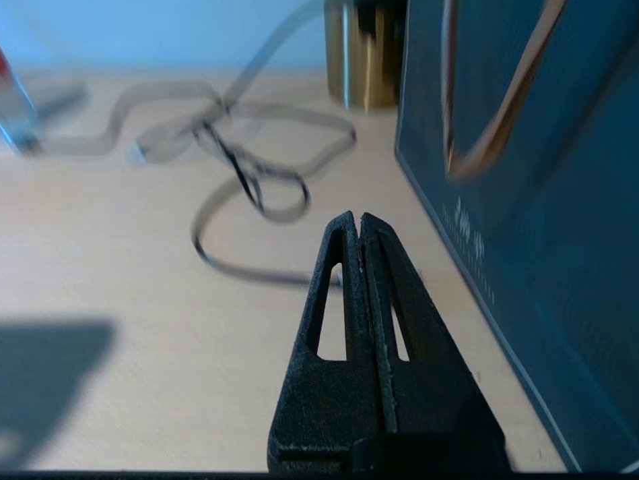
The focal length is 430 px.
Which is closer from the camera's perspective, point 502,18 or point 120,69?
point 502,18

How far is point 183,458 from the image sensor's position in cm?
23.7

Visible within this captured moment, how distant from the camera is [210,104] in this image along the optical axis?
53.9 cm

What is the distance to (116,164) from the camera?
45.5cm

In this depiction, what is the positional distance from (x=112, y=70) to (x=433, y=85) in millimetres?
510

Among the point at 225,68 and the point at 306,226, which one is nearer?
the point at 306,226

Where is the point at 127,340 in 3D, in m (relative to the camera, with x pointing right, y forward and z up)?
(-0.130, 0.295, -0.068)

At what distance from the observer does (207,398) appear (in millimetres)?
263

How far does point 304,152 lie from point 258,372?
0.254 metres

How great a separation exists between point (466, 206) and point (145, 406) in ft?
0.805

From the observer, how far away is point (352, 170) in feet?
1.414

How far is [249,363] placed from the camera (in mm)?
280

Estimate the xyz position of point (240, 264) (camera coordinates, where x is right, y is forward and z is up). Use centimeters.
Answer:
(-6.2, 34.5, -1.9)

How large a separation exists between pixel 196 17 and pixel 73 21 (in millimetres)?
175

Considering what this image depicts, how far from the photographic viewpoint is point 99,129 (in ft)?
1.666

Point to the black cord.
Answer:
(238, 166)

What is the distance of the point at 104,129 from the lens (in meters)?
0.507

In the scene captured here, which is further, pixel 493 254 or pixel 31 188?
pixel 31 188
